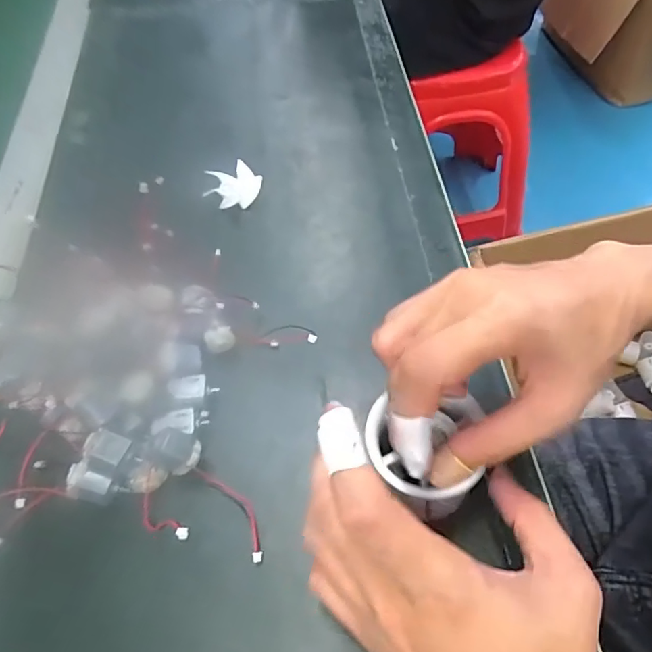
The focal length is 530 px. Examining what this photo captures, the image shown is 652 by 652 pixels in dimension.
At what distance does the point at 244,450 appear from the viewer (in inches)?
12.07

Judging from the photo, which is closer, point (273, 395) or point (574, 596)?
point (574, 596)

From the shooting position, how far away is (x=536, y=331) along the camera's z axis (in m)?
0.192

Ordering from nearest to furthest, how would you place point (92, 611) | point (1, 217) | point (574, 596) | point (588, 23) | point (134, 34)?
point (574, 596)
point (92, 611)
point (1, 217)
point (134, 34)
point (588, 23)

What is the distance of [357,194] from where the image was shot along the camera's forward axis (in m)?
0.412

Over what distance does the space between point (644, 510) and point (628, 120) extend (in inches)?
65.46

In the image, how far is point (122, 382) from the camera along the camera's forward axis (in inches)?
12.57

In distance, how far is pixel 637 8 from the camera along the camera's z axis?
1.296 meters

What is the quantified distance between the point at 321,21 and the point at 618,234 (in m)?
0.535

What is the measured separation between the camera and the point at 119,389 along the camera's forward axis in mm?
317

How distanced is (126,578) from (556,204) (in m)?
1.748

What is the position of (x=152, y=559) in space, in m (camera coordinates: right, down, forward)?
(-0.083, 0.113, 0.274)

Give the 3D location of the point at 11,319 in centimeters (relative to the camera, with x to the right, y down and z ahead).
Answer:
(-18.8, -0.4, 35.2)

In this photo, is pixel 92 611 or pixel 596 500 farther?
pixel 596 500

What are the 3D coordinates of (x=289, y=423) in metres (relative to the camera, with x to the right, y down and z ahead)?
(-0.020, 0.056, 0.316)

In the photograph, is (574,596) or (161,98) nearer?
(574,596)

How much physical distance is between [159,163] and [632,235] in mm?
690

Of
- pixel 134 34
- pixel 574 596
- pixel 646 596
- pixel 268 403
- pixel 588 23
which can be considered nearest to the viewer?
pixel 574 596

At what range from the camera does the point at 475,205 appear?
1.410 meters

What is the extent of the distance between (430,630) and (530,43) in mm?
1933

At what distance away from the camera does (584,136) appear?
5.397 ft

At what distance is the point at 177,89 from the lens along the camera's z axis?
492 mm

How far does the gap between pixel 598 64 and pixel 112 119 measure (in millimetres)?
1492
